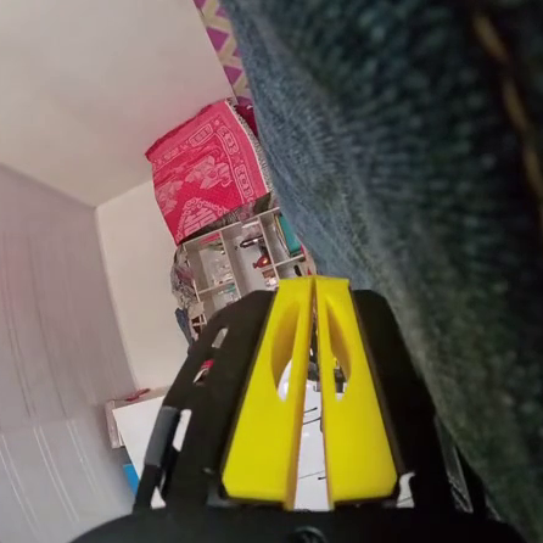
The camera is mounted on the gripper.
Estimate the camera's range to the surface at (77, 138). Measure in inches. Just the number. 158.0
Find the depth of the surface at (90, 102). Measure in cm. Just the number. 352.0
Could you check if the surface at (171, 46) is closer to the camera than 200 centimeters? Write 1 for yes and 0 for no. 0
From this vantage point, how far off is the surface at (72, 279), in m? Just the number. 4.875
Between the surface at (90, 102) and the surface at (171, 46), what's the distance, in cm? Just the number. 117.5
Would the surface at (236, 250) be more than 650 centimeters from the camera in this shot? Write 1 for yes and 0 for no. 0
